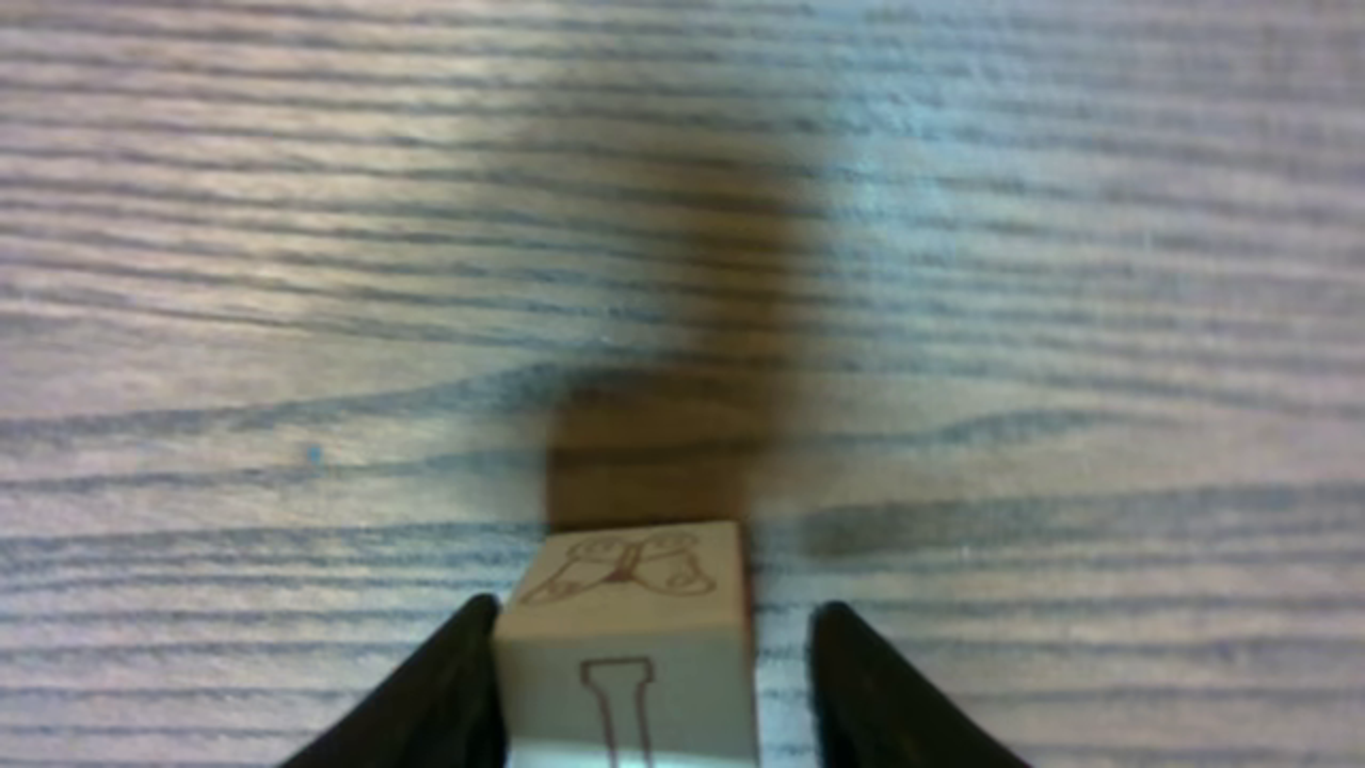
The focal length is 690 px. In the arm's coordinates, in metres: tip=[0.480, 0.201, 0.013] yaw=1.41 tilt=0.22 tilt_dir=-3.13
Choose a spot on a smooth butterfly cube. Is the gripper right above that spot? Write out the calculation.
Smooth butterfly cube: pixel (623, 649)
Spot straight below the gripper: (674, 635)
Gap right in the image ≈ -0.005 m
Gap up in the image ≈ 0.008 m (as if seen from straight overhead; perspective puts the point's pixel below the landing spot)
Image right, in the arm's axes = (cos(yaw), sin(yaw)) = (cos(1.41), sin(1.41)) = (0.160, 0.987)
Image up, in the arm's axes = (-sin(yaw), cos(yaw)) = (-0.987, 0.160)
Move = gap right × image right + gap up × image up = -0.005 × (0.160, 0.987) + 0.008 × (-0.987, 0.160) = (-0.009, -0.004) m
Target = tip + move = (0.480, 0.201) + (-0.009, -0.004) = (0.471, 0.197) m
Distance to move = √((-0.009)² + (-0.004)²) = 0.010 m
Lined up (within 0.02 m)? 0.010 < 0.02, so yes
